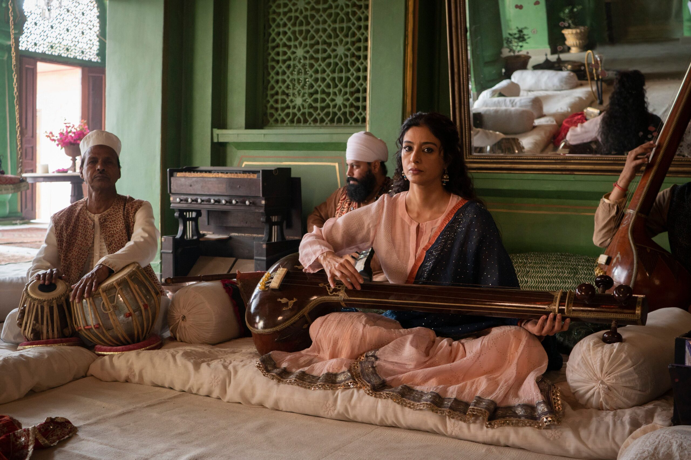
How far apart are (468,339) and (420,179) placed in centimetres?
72

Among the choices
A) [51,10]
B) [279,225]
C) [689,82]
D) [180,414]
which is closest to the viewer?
[180,414]

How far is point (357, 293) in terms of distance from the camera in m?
2.69

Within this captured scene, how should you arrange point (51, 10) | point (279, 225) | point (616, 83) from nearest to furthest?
point (616, 83), point (279, 225), point (51, 10)

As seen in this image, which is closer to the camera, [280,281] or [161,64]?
[280,281]

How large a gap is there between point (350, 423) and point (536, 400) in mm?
680

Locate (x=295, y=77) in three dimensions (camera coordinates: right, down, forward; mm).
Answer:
(-422, -1301, 5477)

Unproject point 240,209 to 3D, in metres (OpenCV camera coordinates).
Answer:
(-0.81, -0.16, 4.92)

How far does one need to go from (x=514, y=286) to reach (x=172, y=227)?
3894mm

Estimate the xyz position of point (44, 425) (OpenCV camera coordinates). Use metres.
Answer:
(-1.05, 0.68, 2.25)

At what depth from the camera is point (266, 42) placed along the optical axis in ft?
18.6

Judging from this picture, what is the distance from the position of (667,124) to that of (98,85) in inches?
425

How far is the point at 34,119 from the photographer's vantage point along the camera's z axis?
1106 centimetres

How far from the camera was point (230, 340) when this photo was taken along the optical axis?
11.3 ft

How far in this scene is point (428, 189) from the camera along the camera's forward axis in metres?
2.89

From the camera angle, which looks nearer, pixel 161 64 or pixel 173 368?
pixel 173 368

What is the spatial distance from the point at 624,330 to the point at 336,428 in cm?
116

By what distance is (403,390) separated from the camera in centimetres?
237

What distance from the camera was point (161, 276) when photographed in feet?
17.8

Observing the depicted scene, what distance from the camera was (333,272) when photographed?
2670 mm

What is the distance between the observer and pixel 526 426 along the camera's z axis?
2.16 m

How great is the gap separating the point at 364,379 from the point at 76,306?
150cm
